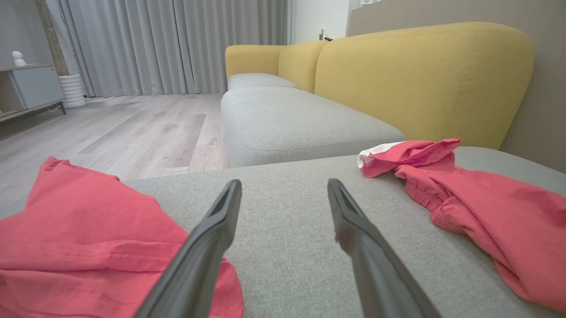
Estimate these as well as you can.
Need the closer of the spot at <180, 157> and the spot at <486, 64> to the camera.
a: the spot at <180, 157>
b: the spot at <486, 64>
-> b: the spot at <486, 64>
Ranking the spot at <259, 54> and the grey fabric sofa seat seen at <287, 212> by distance from the camera, which comes out farther?
a: the spot at <259, 54>
b: the grey fabric sofa seat seen at <287, 212>
-> a: the spot at <259, 54>
How much farther into the scene does the spot at <176, 98> lie than the spot at <498, 268>?
a: 207.0 inches
b: 107.9 inches
-> b: 107.9 inches
From this vantage point, how far off is the spot at <73, 285>?
a: 4.9 inches
b: 19.5 inches
c: 9.8 inches
-> a: 4.9 inches
So how far away from us is the spot at <473, 261> in this picture?
a: 13.6 inches
b: 8.1 inches
-> b: 8.1 inches
